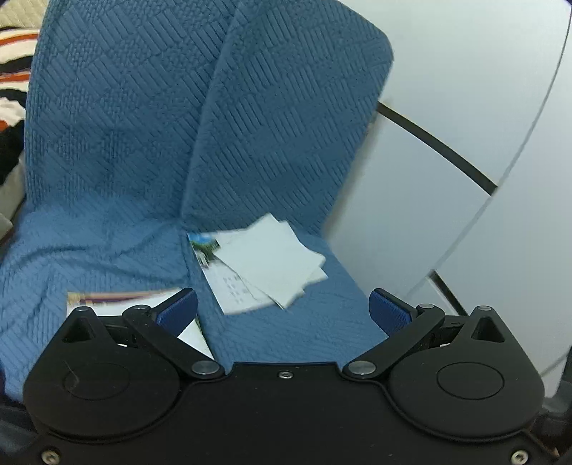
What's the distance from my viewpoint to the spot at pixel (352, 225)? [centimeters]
71.3 centimeters
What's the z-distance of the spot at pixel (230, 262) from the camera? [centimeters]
49.2 centimeters
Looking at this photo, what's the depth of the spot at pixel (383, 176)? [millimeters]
625 millimeters
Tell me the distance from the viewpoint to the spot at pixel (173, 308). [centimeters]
10.2 centimeters
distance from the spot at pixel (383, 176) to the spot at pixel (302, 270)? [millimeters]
309 millimeters
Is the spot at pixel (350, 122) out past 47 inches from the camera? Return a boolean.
false
